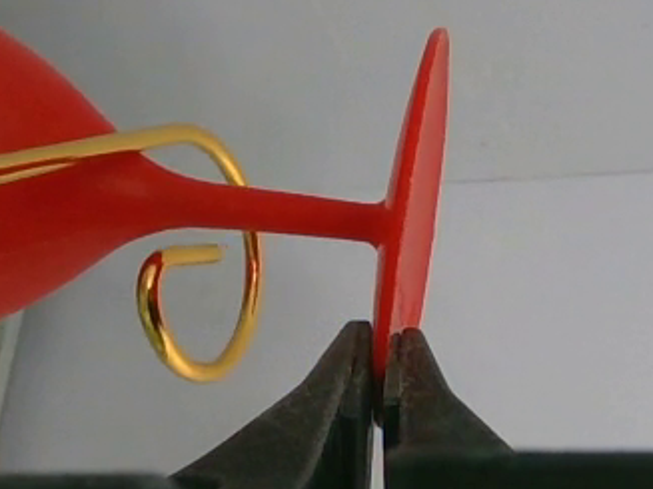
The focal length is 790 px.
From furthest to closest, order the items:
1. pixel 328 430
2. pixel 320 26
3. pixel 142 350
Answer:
pixel 142 350 > pixel 320 26 > pixel 328 430

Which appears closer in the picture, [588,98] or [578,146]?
[588,98]

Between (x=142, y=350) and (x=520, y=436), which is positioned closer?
(x=520, y=436)

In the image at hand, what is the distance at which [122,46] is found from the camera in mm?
403

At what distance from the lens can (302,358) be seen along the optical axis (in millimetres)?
460

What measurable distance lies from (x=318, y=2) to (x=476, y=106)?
0.329 feet

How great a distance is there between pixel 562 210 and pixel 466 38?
0.416ft

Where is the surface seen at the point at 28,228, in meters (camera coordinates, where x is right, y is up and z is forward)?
(-0.051, 0.003, 0.143)

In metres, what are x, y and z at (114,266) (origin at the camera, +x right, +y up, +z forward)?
(-0.137, -0.014, 0.534)

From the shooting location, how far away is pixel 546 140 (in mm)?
410

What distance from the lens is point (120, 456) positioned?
48.2cm

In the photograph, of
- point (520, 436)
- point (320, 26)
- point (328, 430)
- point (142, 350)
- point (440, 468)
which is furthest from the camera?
point (142, 350)

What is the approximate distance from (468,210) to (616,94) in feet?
0.377

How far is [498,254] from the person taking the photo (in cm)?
43.5

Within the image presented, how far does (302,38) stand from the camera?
37.3cm

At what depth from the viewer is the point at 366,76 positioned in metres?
0.390

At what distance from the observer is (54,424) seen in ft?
1.663

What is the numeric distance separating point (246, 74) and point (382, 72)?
0.232 ft

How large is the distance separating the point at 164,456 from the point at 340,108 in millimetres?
227

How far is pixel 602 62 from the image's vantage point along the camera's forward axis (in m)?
0.351

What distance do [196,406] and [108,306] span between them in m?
0.097

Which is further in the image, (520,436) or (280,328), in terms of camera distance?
(280,328)

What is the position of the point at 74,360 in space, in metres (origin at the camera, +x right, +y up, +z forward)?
(-0.158, -0.074, 0.519)
